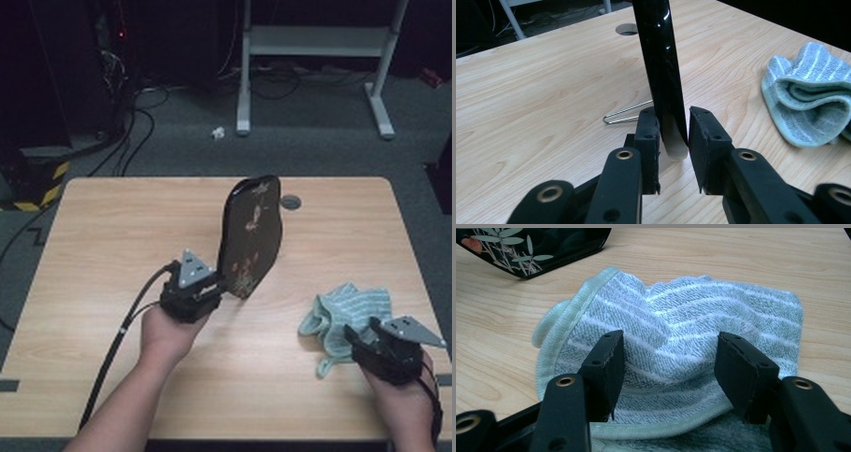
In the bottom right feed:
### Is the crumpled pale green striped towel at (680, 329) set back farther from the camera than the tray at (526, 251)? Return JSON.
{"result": false}

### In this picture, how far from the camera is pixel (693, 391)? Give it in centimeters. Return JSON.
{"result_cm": 11.3}

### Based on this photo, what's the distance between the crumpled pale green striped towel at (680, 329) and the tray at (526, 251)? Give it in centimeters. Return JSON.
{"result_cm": 19.8}

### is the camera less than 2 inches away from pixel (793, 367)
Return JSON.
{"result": false}

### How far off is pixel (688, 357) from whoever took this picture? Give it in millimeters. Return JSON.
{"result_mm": 106}

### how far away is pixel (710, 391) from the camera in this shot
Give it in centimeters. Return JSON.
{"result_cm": 10.4}

